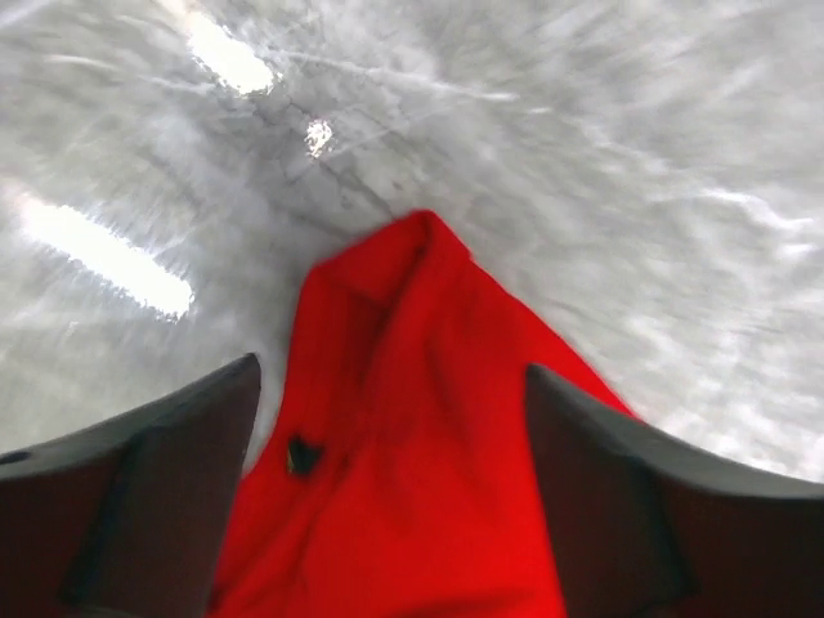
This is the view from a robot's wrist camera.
<question>The red cloth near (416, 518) is how far from the camera? Roughly is fine.</question>
<answer>0.24m</answer>
<question>teleop check: sideways distance from claw to the red cloth? Roughly is fine.</question>
<answer>Right: 0.01m</answer>
